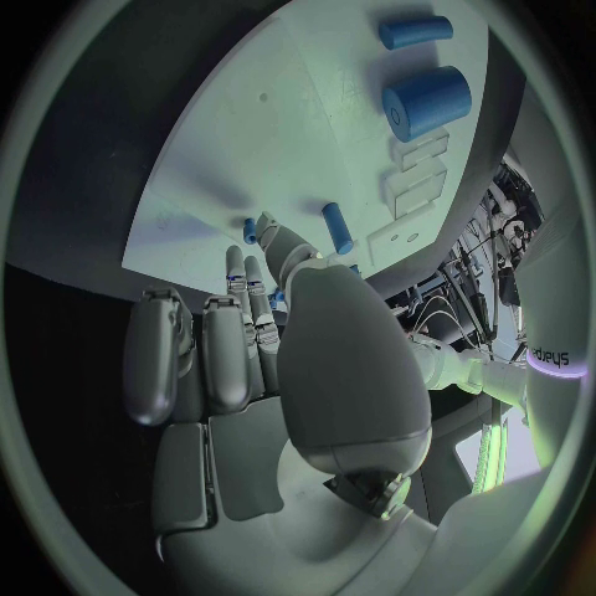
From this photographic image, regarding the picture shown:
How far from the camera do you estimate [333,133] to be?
0.09 metres

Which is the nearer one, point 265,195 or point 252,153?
point 252,153

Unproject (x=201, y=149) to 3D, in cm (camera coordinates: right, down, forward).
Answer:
(-5.6, -7.2, 7.8)

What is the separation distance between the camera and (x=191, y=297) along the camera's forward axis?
0.769 ft

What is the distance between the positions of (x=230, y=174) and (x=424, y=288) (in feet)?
5.91

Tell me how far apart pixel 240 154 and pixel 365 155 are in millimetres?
101

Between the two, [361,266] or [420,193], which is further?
[361,266]

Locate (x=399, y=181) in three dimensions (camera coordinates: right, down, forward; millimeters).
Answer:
(104, -91, 130)

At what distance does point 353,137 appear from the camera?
0.328ft

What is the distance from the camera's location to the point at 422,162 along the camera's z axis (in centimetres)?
10.8

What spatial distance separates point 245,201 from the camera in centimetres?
12.2

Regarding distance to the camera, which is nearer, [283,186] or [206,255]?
[283,186]

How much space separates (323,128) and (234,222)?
0.306ft

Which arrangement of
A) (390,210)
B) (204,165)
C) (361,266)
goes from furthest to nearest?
(361,266) > (390,210) > (204,165)

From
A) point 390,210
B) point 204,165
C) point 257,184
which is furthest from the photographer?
point 390,210

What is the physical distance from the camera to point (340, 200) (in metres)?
0.14

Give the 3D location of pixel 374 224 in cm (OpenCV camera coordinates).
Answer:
(10.8, -7.8, 20.1)

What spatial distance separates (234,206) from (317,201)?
0.235 ft

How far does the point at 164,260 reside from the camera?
15.3 cm

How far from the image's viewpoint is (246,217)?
5.29 inches

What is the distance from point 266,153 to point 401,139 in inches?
3.71

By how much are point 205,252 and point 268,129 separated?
12.5cm

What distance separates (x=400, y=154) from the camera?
0.345ft
